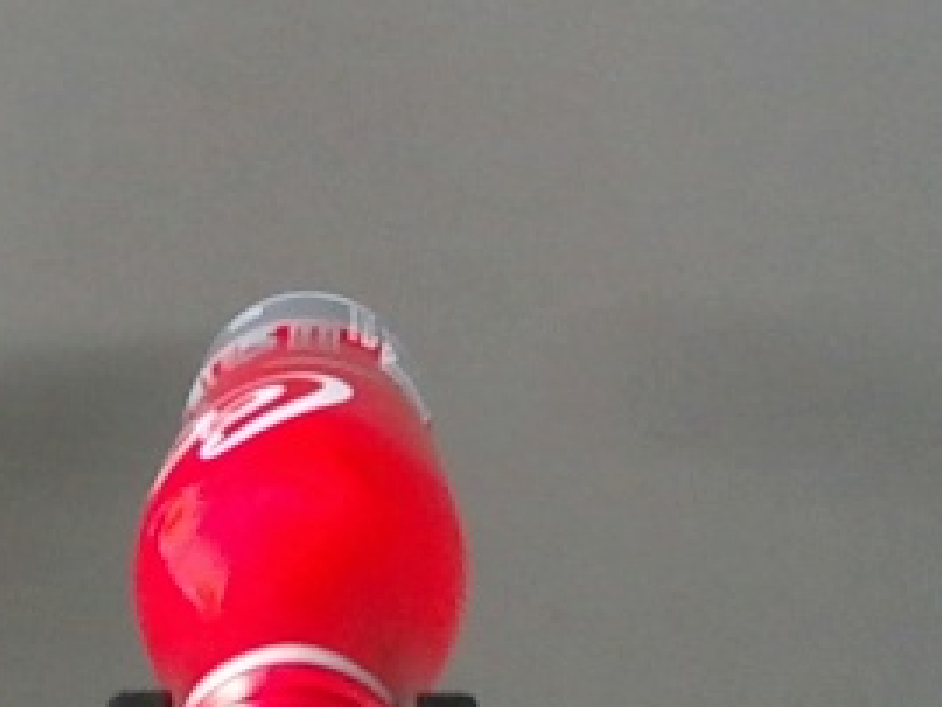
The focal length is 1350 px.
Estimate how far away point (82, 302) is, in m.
0.493
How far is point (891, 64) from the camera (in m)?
0.481
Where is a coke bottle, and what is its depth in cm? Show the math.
Location: (299, 558)
Edge pixels: (141, 631), (456, 631)
Span in the image = 456 - 141 = 315 px
True span: about 4.2 cm
Distance = focal length * true span / span in the image = 1350 * 4.2 / 315 = 18.0 cm
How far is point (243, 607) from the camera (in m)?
0.161
